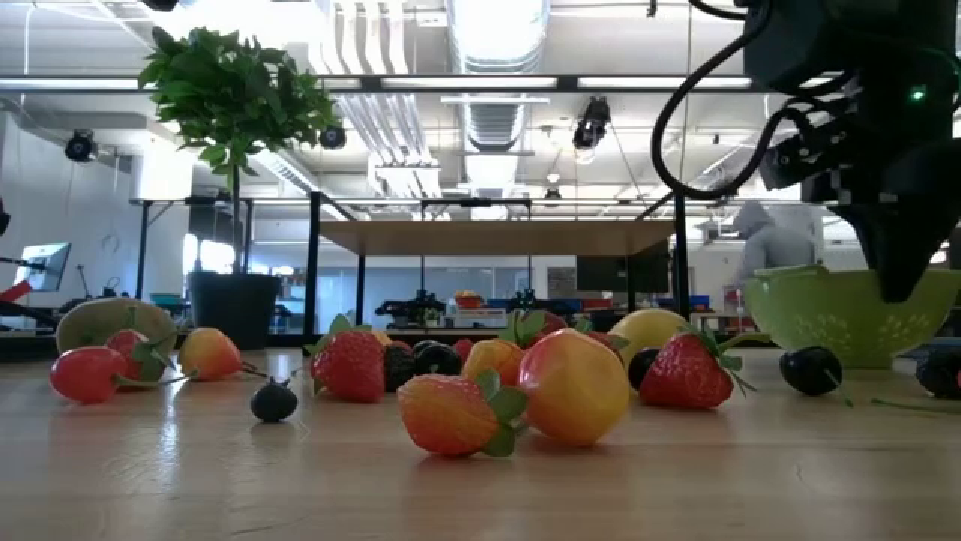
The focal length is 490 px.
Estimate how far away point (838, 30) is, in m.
0.286
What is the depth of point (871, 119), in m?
0.315
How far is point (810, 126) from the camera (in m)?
0.312
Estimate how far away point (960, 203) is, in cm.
29.7
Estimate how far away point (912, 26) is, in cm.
30.3
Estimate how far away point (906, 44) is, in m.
0.305
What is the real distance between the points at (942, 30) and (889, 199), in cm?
10.5
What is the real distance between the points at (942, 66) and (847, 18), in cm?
7.8
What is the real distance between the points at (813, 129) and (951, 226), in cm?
10.8
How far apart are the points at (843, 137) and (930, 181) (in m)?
0.064
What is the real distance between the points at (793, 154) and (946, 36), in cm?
11.1
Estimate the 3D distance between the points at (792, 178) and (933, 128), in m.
0.080
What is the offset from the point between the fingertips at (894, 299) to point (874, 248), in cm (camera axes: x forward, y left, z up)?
0.5, 1.0, 3.6
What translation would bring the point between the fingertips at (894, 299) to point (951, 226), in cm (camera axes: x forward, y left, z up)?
-3.1, -1.0, 4.9
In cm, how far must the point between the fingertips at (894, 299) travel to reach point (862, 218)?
6.0
